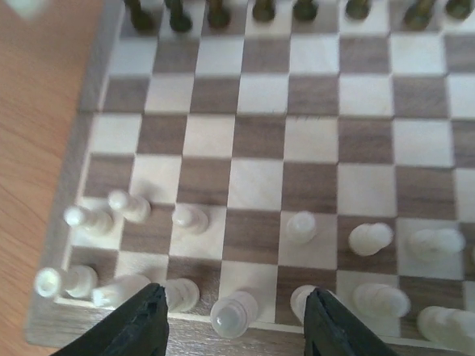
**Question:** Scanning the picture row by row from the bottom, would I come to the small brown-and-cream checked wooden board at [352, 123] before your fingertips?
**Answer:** No.

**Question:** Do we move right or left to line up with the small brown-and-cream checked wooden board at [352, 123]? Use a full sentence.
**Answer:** Relative to the gripper, the small brown-and-cream checked wooden board is on the right.

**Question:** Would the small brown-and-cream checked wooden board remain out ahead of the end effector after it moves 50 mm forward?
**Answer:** yes

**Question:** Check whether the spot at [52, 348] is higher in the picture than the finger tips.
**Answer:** No.

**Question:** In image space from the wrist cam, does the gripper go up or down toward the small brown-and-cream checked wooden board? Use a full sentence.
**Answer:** For the jaws to point directly at the small brown-and-cream checked wooden board, the camera frame direction is up.

